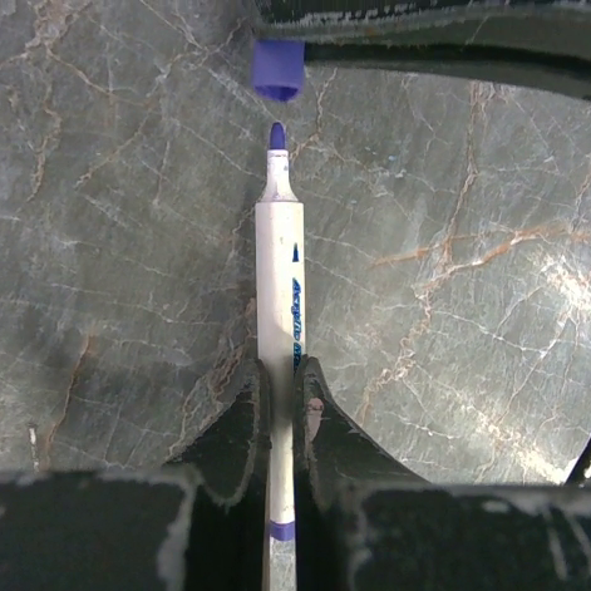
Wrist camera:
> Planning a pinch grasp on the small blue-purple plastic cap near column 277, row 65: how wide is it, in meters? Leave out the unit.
0.012
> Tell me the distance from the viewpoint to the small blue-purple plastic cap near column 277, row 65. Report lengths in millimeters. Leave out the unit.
132
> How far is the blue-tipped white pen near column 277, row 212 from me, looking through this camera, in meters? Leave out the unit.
0.137
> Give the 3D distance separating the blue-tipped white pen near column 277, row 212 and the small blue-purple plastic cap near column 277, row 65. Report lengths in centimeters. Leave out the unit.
3.5
